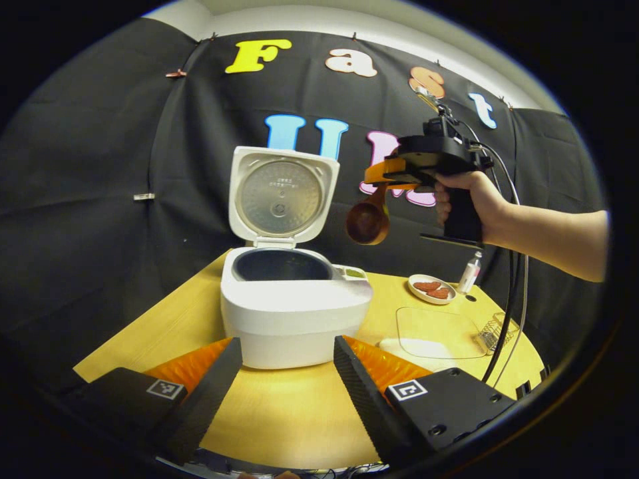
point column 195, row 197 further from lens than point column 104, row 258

Yes.

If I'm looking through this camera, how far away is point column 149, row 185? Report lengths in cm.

67.3

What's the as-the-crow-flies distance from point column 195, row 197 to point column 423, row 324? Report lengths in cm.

99.0

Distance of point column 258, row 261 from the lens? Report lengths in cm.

48.5

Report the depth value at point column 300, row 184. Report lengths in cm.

47.7

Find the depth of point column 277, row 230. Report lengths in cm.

51.7

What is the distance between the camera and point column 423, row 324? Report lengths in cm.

49.3

